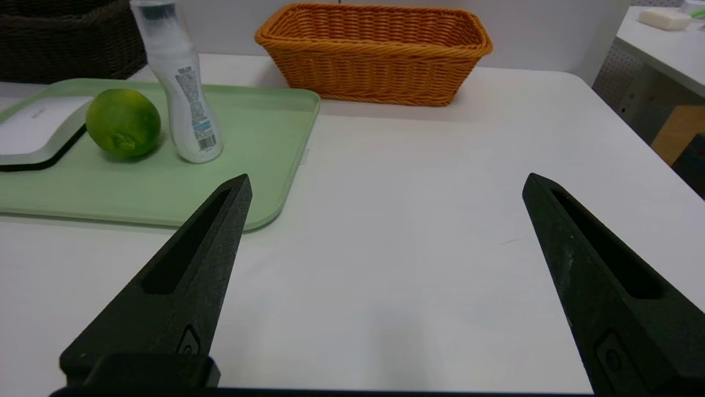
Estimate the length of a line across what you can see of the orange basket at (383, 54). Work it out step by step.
Real size ~ 25.5 cm
Endpoints: (265, 49), (479, 59)
Apparent size = sqrt((479 - 265)**2 + (59 - 49)**2) = 214 px
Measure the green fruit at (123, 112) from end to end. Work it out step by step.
Real size ~ 6.9 cm
Endpoints: (123, 89), (123, 157)
Apparent size = 157 - 89 = 68 px
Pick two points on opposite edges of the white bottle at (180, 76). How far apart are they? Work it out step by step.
Real size ~ 3.5 cm
Endpoints: (160, 83), (199, 71)
Apparent size = sqrt((199 - 160)**2 + (83 - 71)**2) = 41 px
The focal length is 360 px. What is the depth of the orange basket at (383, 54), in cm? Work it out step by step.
Distance from the camera = focal length * real size / apparent size = 360 * 25.5 / 214 = 42.9 cm
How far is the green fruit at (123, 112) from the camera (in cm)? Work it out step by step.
Distance from the camera = focal length * real size / apparent size = 360 * 6.9 / 68 = 36.5 cm
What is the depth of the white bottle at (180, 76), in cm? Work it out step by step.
Distance from the camera = focal length * real size / apparent size = 360 * 3.5 / 41 = 30.7 cm
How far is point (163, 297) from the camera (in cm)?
7.2
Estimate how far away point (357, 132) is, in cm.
43.2
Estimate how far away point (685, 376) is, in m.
0.061
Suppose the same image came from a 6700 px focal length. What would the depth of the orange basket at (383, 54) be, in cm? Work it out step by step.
Distance from the camera = focal length * real size / apparent size = 6700 * 25.5 / 214 = 798.4 cm
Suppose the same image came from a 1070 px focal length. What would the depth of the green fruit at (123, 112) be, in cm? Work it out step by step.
Distance from the camera = focal length * real size / apparent size = 1070 * 6.9 / 68 = 108.6 cm
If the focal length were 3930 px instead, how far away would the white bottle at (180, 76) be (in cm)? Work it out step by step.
Distance from the camera = focal length * real size / apparent size = 3930 * 3.5 / 41 = 335.5 cm
